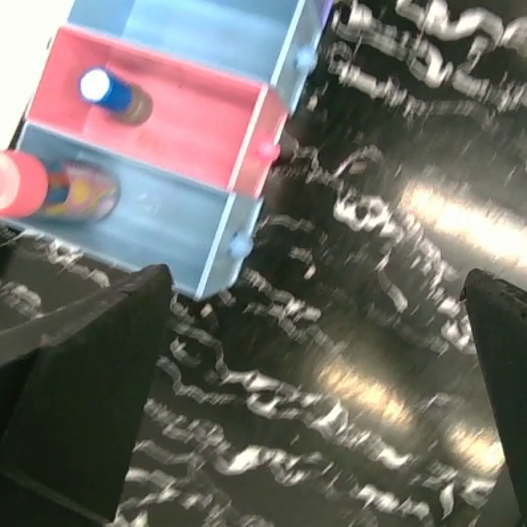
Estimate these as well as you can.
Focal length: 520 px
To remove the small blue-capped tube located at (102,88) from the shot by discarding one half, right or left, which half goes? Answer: Left
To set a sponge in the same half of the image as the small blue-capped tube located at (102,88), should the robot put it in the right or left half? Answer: Left
